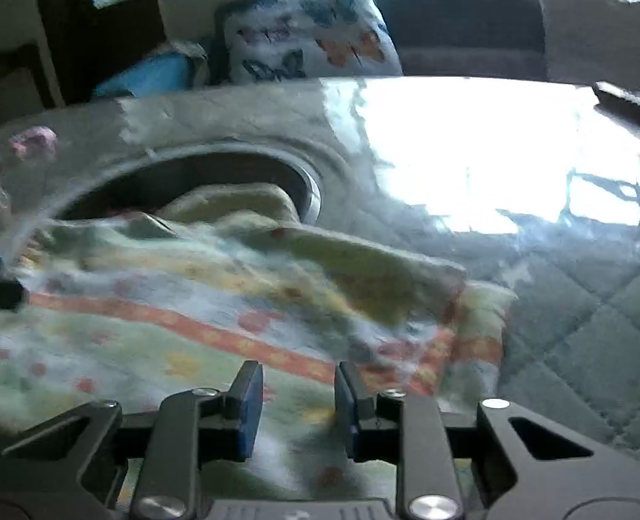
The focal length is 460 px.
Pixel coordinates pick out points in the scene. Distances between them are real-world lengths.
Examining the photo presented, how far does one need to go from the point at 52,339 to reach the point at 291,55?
1.525 m

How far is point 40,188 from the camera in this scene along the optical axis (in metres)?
0.420

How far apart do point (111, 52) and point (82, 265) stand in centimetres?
266.4

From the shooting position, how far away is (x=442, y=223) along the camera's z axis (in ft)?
0.911

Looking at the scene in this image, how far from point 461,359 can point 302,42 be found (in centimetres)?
158.4

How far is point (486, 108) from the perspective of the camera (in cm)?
44.3

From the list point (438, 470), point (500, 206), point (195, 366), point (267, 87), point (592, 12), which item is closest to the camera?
point (438, 470)

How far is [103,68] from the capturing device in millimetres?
2429

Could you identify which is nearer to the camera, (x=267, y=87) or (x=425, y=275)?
(x=425, y=275)

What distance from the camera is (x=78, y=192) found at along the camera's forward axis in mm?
394

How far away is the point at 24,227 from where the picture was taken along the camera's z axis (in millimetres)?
353

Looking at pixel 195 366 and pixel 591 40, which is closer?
pixel 195 366

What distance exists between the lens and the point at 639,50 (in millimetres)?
1273

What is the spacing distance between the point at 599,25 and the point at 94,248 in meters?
1.781

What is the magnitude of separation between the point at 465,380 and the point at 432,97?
0.390 meters

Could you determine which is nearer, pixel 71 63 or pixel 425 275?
pixel 425 275

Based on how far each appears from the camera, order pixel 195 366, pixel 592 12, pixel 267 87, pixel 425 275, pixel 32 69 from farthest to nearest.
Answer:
pixel 32 69 → pixel 592 12 → pixel 267 87 → pixel 425 275 → pixel 195 366

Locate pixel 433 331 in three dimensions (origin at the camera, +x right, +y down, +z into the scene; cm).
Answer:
(4.7, 2.9, 18.5)

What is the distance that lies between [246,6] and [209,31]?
0.256 meters

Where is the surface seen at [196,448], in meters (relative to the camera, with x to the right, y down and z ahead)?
(-0.021, 0.032, 0.072)

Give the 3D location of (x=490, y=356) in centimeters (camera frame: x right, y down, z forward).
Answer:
(6.8, 3.8, 17.2)

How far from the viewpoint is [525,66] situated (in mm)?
1552

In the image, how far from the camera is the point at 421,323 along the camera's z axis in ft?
0.621
